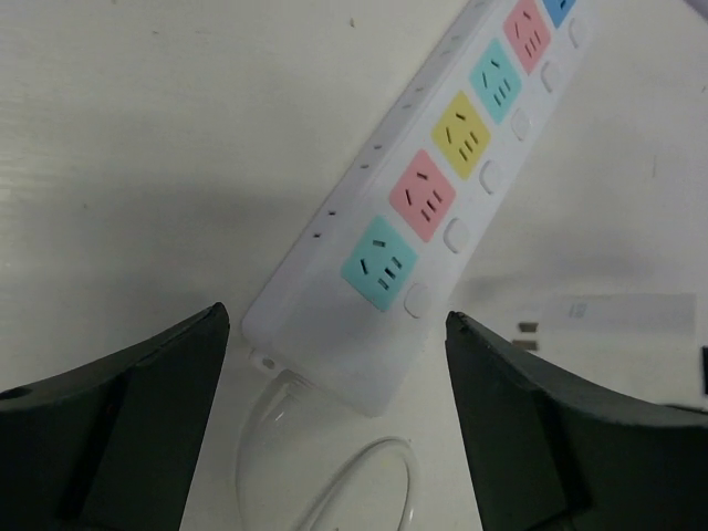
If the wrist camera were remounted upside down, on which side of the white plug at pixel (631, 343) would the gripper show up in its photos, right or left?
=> right
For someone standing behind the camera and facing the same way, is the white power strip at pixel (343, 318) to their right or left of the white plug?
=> left
